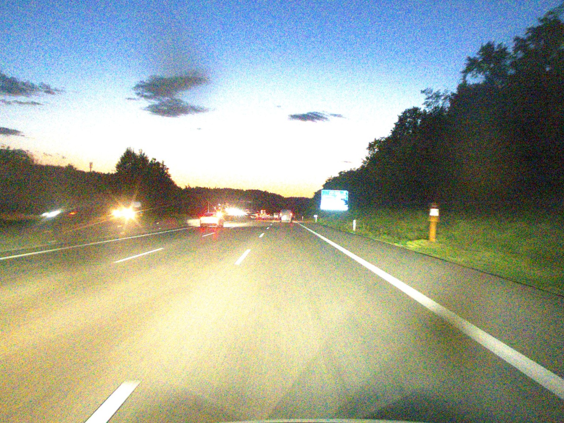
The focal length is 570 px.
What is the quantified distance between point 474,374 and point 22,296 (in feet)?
25.6

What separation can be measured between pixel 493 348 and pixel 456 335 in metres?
0.77

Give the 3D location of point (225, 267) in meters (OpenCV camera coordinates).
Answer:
(-1.51, 1.45, 15.39)

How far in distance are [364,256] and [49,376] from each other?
1520cm

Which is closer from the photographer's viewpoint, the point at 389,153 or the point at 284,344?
the point at 284,344

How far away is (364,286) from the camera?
11786 millimetres

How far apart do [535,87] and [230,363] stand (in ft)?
226

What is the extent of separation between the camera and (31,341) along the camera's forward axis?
6.62 m

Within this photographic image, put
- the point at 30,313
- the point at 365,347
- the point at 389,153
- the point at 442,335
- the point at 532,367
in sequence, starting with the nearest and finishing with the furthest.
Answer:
the point at 532,367 < the point at 365,347 < the point at 442,335 < the point at 30,313 < the point at 389,153

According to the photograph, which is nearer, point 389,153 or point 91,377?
point 91,377

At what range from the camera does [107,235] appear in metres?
31.5

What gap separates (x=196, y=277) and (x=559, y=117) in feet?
74.4

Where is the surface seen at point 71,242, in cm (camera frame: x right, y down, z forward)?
(-951, 132, 2599)

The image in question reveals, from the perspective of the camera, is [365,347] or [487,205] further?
[487,205]

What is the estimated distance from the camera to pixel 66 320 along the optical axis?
777 cm

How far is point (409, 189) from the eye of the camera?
1909 inches

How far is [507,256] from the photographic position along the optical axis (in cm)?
1820

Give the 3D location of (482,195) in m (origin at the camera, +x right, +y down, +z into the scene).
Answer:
(12.04, -0.89, 33.94)

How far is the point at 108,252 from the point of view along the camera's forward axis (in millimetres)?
20269

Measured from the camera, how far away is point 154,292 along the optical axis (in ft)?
34.6

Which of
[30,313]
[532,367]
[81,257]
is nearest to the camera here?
[532,367]

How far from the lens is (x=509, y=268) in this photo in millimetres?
15699

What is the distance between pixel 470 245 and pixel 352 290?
13.4 meters
